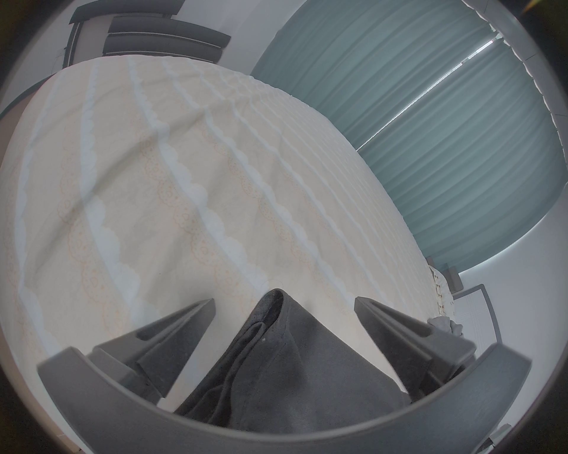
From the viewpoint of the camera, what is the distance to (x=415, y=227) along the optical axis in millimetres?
1109

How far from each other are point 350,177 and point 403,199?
3.572 feet

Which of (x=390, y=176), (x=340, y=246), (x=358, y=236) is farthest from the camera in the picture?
(x=390, y=176)

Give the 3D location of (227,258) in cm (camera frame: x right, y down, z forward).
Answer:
(-4.3, 2.4, 11.3)

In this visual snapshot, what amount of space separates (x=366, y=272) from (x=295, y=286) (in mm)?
159

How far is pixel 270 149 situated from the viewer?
0.226m

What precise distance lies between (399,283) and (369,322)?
1.172 ft

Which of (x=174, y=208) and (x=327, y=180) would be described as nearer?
(x=174, y=208)

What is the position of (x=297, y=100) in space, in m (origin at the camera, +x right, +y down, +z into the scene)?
(0.074, -0.668, 0.664)

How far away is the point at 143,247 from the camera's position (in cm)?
7.8

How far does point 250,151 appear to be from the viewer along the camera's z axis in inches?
7.62

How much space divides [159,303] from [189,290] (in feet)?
0.069

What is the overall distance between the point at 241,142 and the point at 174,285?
0.619ft

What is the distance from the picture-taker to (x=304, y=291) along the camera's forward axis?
0.142 m

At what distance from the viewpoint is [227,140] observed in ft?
0.580

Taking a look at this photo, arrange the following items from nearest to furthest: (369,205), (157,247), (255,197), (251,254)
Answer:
(157,247) → (251,254) → (255,197) → (369,205)

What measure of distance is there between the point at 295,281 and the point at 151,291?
0.382 feet

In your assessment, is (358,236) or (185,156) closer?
(185,156)

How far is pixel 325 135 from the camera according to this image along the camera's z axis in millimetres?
549

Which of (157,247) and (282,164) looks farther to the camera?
(282,164)

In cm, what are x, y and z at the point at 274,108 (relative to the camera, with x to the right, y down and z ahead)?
(-2.4, -33.0, 35.9)

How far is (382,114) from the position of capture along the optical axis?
95.2 cm

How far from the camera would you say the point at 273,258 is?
0.139 meters
